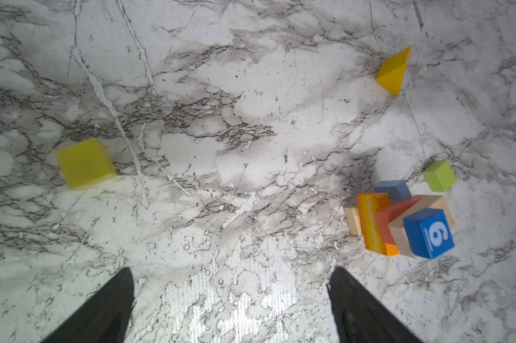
Q1. Robot self-check: advance 52 mm in gripper direction; still short of the yellow cube near (85,163)?
A1. Yes.

Q2. What's the spacing between the jaw tips and the blue numbered cube near (429,234)?
A2. approx 184 mm

Q3. side-to-side offset of the yellow cube near (85,163) from fingertips
A3. It comes to 111 mm to the left.

